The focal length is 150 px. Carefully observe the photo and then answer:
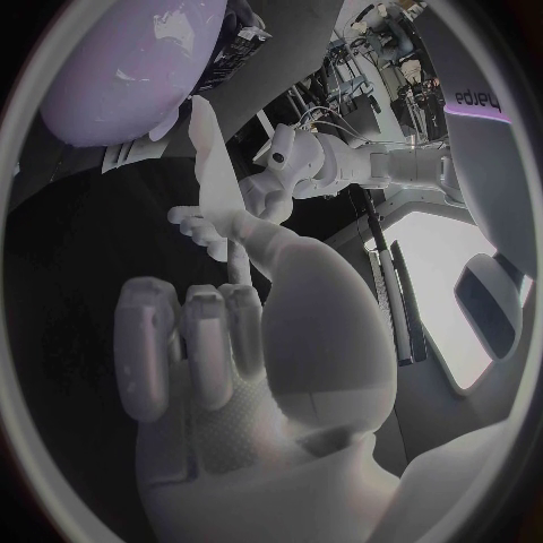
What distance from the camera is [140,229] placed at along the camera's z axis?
0.520m

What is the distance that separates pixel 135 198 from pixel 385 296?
3.585ft

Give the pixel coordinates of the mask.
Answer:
(207, 148)

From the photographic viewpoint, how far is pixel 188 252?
0.746 metres

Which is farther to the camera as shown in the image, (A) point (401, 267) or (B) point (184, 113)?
(A) point (401, 267)

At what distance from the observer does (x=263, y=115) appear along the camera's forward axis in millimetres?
1342

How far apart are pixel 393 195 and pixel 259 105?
309.5cm

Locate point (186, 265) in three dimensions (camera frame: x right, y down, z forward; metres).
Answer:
(-0.412, -0.022, 0.707)

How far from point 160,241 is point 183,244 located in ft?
0.467

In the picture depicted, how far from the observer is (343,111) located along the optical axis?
981mm

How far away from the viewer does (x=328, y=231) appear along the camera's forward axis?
9.435 ft

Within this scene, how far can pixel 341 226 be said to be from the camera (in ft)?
9.112

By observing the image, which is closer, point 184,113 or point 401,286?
point 184,113

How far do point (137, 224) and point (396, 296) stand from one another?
3.428ft

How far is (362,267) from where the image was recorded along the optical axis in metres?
1.812

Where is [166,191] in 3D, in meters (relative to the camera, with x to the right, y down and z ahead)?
(-0.574, -0.362, 0.715)

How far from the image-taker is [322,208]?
2.687 m

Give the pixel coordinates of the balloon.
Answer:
[126,69]
